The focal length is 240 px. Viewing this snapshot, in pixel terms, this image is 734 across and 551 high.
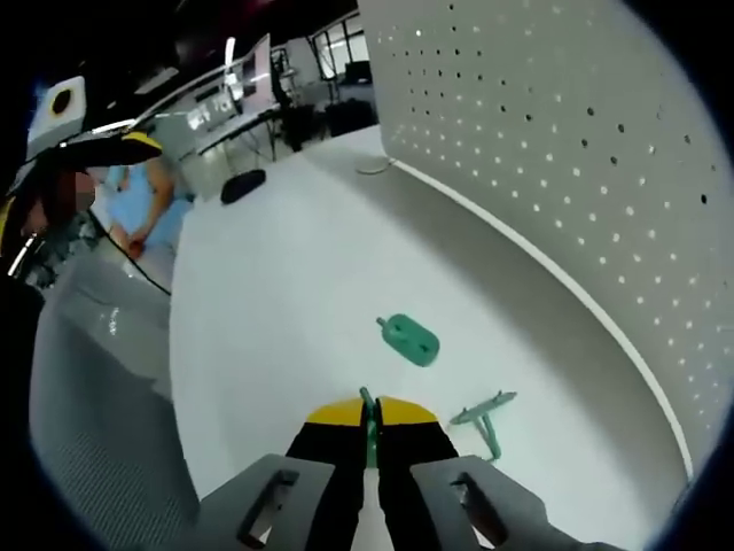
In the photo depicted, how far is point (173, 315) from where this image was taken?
230 mm

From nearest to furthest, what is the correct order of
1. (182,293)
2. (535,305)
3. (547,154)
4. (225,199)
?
1. (547,154)
2. (535,305)
3. (182,293)
4. (225,199)

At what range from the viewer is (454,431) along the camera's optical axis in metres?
0.13

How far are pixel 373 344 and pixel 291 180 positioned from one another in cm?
33.6

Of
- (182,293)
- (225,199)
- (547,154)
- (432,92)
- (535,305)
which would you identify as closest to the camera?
(547,154)

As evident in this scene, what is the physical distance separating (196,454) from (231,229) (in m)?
0.31

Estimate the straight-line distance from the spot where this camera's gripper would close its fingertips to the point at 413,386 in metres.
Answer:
0.04

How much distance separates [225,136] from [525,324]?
0.73m

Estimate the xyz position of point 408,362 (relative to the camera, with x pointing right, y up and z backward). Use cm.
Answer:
(2.7, -5.6, -16.6)

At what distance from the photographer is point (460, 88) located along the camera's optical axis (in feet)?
0.54

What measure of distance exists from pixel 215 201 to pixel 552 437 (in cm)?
61.5

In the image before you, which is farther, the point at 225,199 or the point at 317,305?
the point at 225,199

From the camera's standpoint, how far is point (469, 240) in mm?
229

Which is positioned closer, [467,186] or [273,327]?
[273,327]

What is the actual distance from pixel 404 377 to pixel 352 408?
0.245 feet

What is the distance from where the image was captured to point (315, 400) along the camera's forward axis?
6.16 inches

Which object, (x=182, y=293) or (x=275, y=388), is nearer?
(x=275, y=388)

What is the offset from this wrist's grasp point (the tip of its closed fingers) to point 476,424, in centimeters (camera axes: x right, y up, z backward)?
(5.7, -3.6, -0.1)

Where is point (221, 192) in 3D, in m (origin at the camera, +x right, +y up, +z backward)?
(-0.286, 0.176, -0.379)

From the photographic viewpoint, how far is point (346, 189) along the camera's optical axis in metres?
0.33

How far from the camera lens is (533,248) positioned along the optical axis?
0.682 feet

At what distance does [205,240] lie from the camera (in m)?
0.32

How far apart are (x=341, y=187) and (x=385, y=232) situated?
0.13 meters

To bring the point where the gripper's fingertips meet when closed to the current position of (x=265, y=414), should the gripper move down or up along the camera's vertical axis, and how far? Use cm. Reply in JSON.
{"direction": "down", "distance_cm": 4.3}

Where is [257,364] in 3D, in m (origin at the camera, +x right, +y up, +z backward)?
(-0.095, -0.067, -0.180)

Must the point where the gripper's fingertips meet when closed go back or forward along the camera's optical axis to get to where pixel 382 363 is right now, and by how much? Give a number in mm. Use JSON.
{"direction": "forward", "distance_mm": 40}

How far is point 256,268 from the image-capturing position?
25.3 centimetres
